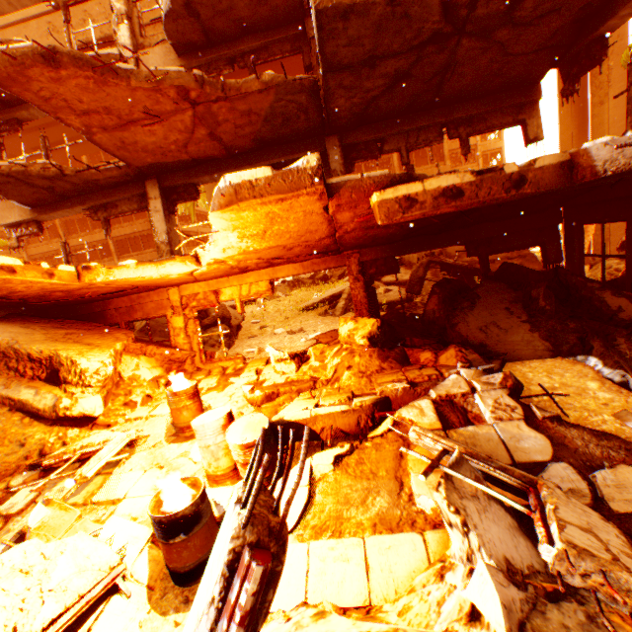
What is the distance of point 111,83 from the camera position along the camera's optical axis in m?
5.29

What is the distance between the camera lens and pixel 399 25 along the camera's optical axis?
5.10 metres

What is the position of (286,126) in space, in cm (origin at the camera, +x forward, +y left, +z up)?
(742, 68, 444)

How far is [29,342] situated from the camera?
21.8 feet

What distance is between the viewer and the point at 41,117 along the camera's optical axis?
938cm

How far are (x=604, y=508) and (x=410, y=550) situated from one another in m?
1.85

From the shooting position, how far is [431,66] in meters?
6.22

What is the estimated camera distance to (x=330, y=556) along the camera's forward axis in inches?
118

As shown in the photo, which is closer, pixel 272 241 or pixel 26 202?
pixel 272 241

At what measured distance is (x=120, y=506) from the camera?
163 inches

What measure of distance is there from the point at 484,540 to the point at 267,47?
10.9 metres

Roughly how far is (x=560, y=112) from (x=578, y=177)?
25620 millimetres

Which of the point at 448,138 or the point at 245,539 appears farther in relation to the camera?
the point at 448,138

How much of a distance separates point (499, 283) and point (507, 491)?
4.91 m

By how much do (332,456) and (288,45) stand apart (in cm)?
984

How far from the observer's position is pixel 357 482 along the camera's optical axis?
12.0ft

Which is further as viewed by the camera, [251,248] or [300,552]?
[251,248]

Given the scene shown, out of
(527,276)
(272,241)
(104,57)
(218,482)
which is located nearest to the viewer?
(218,482)

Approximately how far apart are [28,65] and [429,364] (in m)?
7.97

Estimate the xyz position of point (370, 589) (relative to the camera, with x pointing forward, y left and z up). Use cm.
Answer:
(272, -47, -235)

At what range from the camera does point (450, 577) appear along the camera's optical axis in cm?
245

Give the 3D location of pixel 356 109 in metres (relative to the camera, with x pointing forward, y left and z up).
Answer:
(7.11, -0.92, 4.65)

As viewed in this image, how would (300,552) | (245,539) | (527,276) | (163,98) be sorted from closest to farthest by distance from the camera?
(245,539) → (300,552) → (163,98) → (527,276)
